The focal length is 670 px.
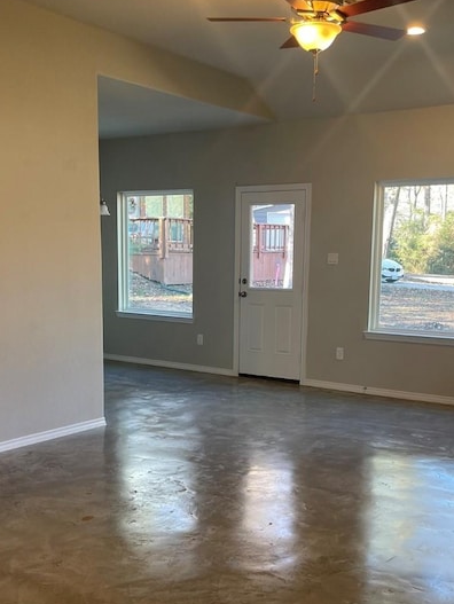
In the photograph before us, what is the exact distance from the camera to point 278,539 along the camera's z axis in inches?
126

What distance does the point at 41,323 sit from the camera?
480 cm

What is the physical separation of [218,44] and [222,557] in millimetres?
3790

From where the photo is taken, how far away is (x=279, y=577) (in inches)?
111

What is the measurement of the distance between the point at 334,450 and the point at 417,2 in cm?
293

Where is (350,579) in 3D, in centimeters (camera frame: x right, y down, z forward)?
(53, 119, 279)

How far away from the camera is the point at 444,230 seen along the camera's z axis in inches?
247

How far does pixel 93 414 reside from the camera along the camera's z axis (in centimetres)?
523

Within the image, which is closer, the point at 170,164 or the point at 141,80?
the point at 141,80

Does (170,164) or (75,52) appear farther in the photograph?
(170,164)

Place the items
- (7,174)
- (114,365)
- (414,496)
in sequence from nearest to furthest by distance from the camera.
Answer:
(414,496) → (7,174) → (114,365)

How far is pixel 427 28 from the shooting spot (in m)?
4.66

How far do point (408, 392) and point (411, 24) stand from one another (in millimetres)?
3295

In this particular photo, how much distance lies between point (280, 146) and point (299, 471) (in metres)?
3.85

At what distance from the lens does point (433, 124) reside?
6144mm

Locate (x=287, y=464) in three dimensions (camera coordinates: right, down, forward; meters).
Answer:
(0.40, 1.07, 4.35)

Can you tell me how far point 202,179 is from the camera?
7.48m

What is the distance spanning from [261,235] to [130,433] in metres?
2.95

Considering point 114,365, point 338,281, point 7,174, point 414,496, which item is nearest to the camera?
point 414,496

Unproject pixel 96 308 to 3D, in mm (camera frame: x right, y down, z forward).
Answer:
(-1001, 57, 5194)

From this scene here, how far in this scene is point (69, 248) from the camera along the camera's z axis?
4.96m

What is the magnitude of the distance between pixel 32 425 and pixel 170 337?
3.18 m

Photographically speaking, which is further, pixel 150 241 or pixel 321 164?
pixel 150 241
